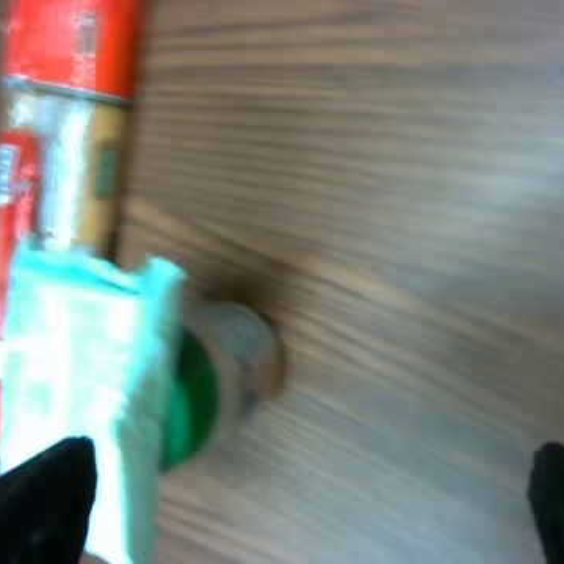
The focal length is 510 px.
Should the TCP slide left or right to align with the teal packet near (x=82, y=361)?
left
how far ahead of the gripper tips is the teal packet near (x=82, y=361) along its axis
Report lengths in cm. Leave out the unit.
7.8
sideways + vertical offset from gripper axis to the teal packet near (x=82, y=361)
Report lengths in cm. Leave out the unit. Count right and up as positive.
(-8.3, -2.9)
